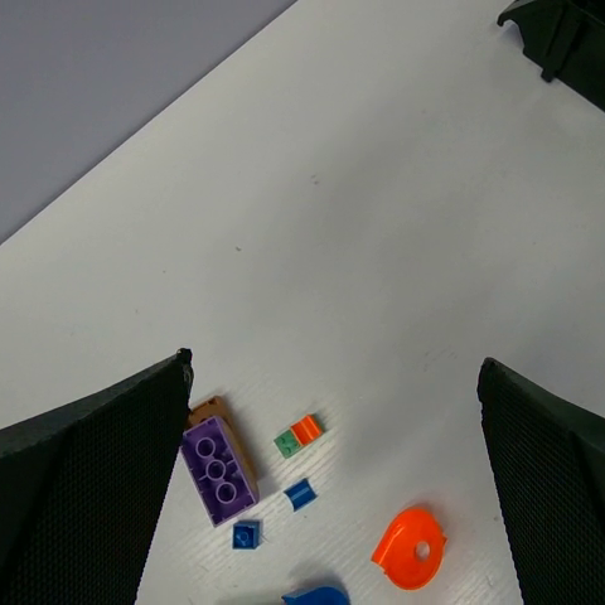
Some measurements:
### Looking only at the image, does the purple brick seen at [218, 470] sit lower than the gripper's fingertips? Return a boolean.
true

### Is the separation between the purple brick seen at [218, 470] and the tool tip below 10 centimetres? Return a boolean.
false

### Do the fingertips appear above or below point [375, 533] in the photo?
above

